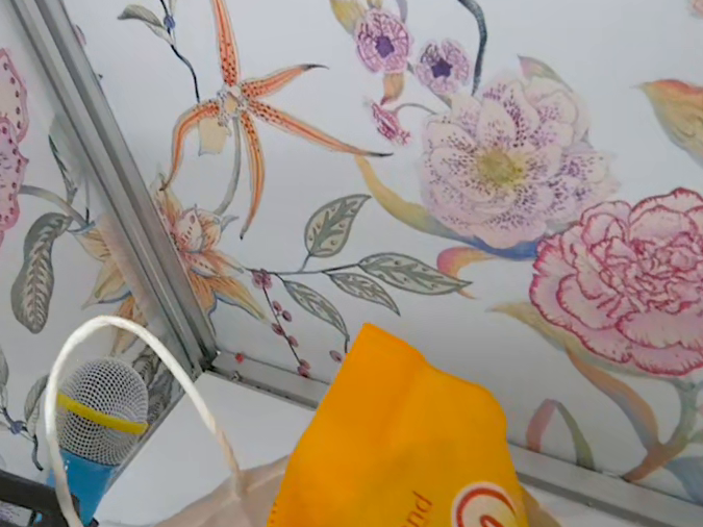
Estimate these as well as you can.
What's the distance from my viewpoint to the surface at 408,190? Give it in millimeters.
518
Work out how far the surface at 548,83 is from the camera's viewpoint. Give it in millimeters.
426
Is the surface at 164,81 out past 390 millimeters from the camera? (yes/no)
yes
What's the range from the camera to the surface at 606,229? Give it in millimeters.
464
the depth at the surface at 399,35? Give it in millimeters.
449
